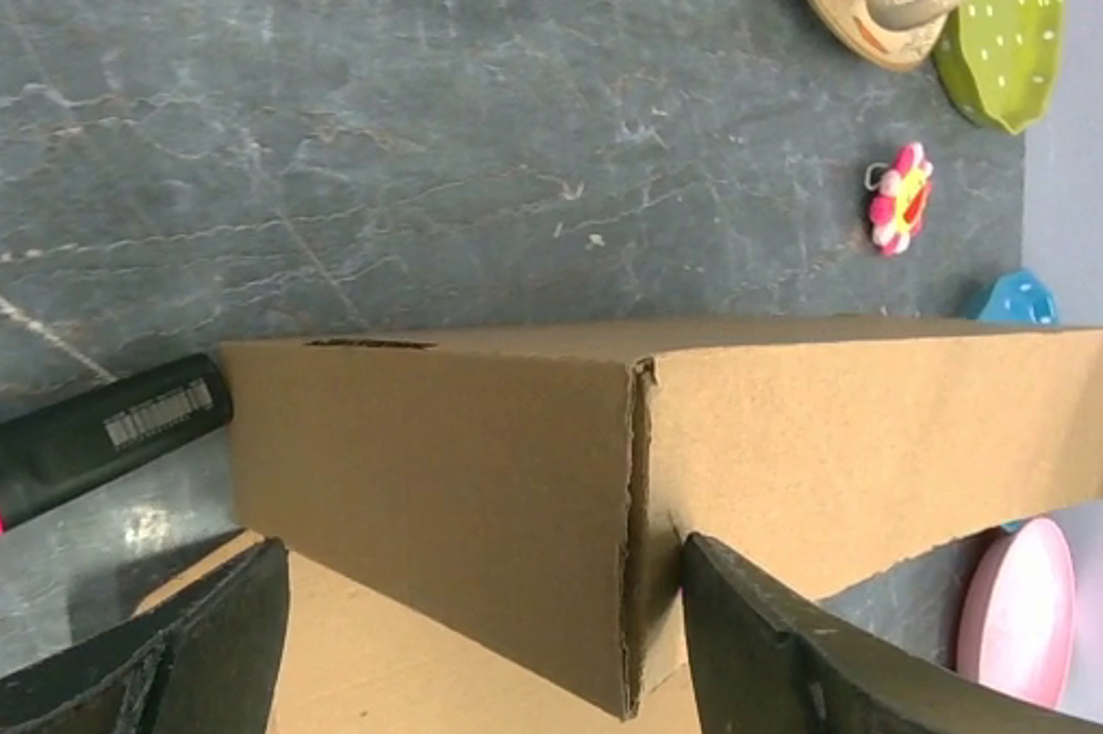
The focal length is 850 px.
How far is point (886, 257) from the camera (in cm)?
54.7
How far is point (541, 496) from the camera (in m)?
0.15
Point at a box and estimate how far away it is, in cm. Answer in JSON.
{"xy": [506, 478], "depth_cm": 15.6}
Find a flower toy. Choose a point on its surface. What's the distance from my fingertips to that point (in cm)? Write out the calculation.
Where the fingertips would meet: at (482, 550), depth ≈ 14.9 cm
Flower toy: at (902, 190), depth ≈ 51.1 cm
Forward = object depth - fingertip depth = 51.1 - 14.9 = 36.2 cm
Right of the fingertips ≈ 24.9 cm
Down from the fingertips ≈ -17.2 cm
Total distance = √(forward² + right² + down²) = √(36.2² + 24.9² + (-17.2)²) = 47.2 cm
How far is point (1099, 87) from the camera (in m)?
0.67
